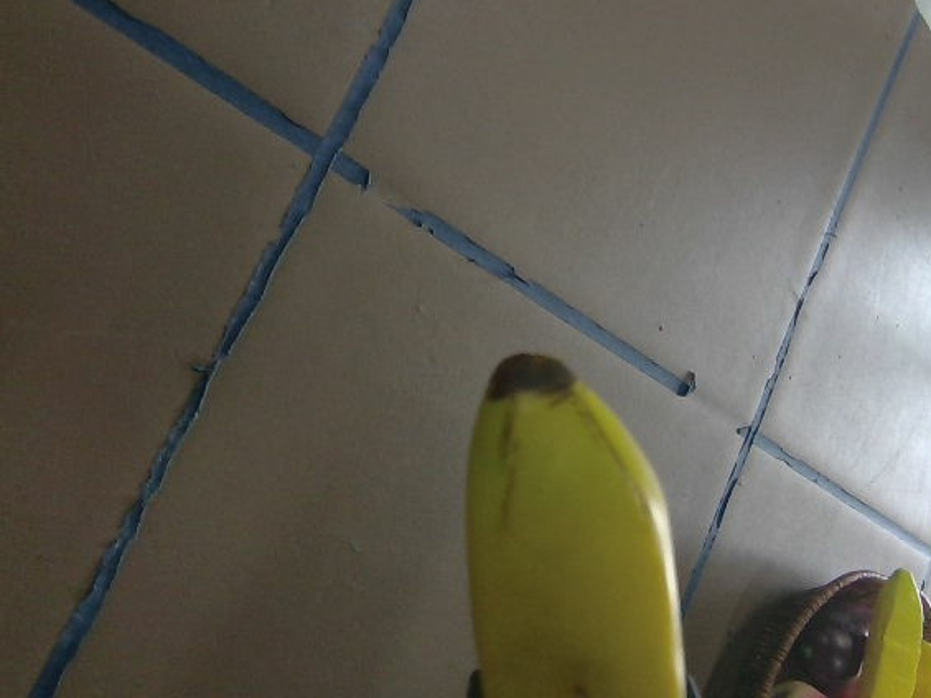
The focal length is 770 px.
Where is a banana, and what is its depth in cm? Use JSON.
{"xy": [572, 581], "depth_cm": 12.4}
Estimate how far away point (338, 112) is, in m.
0.358
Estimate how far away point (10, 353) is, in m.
0.291
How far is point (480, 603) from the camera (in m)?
0.130
